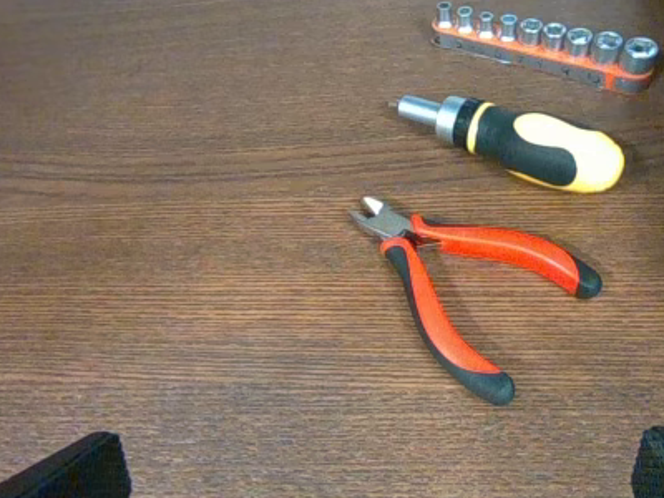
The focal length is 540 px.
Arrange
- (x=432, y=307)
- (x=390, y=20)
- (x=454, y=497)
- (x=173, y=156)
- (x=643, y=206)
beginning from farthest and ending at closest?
(x=390, y=20) → (x=173, y=156) → (x=643, y=206) → (x=432, y=307) → (x=454, y=497)

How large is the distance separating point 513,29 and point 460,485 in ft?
0.754

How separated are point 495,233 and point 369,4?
0.663ft

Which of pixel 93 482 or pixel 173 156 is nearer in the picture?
pixel 93 482

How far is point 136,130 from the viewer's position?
32.0 centimetres

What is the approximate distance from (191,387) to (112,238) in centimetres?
9.6

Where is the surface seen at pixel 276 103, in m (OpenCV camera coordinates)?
(-0.030, -0.081, 0.310)

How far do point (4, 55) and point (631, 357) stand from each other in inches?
16.72

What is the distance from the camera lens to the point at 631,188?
0.233 meters

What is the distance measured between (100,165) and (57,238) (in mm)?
49

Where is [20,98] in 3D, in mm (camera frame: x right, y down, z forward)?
(-193, -93, 358)

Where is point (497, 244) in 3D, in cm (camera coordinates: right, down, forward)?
(6.9, -0.2, 21.8)

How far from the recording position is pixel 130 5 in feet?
1.305

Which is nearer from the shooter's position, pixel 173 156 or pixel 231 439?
pixel 231 439

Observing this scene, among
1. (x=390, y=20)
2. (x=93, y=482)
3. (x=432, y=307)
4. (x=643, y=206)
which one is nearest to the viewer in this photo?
(x=93, y=482)

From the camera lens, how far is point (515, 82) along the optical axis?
28.5cm

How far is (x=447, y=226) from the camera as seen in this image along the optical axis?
0.747 ft

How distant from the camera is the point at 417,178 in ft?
0.853

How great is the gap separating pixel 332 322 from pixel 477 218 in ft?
0.265

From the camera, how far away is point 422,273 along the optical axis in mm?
216

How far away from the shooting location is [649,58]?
0.250 metres

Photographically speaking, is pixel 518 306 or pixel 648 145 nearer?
pixel 518 306

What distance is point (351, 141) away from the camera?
28.2 centimetres
